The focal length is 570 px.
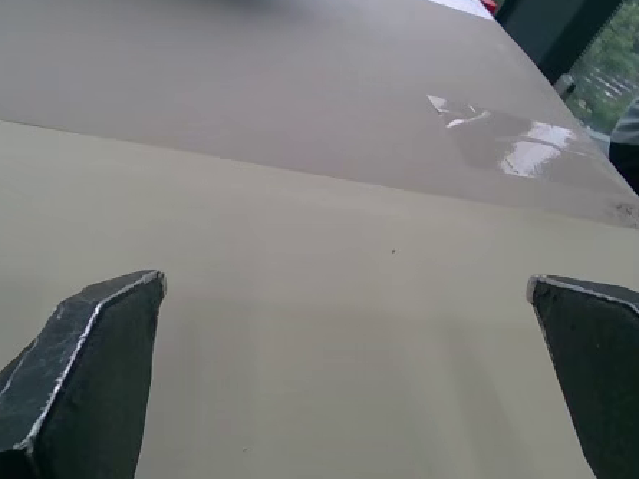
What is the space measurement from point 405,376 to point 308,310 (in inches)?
1.27

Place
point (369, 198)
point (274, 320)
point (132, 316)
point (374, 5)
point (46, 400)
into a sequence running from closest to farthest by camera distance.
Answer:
point (46, 400), point (132, 316), point (274, 320), point (369, 198), point (374, 5)

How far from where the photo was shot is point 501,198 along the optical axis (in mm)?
262

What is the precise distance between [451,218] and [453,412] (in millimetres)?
99

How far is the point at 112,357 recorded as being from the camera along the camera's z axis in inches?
2.94

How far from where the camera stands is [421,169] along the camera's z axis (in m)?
0.251

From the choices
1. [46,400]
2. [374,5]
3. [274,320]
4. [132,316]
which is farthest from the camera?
[374,5]

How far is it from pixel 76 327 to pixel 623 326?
7.2 centimetres

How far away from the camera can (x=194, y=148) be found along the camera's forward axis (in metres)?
0.194

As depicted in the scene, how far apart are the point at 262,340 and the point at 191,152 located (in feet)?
0.255

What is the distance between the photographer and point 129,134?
0.608ft

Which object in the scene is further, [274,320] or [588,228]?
[588,228]

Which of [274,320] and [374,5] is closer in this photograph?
[274,320]

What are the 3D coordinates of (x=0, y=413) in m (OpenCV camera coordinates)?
(-0.034, 0.019, 0.060)

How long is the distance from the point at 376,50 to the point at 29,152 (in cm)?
22.1

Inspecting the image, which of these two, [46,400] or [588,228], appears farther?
[588,228]

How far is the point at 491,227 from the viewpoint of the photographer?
0.788 ft

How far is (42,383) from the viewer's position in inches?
2.46

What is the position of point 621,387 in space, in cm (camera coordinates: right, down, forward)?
(4.1, 2.0, 7.9)

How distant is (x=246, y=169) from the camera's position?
0.648 ft

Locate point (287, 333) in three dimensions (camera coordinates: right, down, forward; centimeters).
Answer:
(-0.8, 2.5, 15.2)

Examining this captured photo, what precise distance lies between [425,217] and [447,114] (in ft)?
0.342

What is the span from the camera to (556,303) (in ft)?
0.314
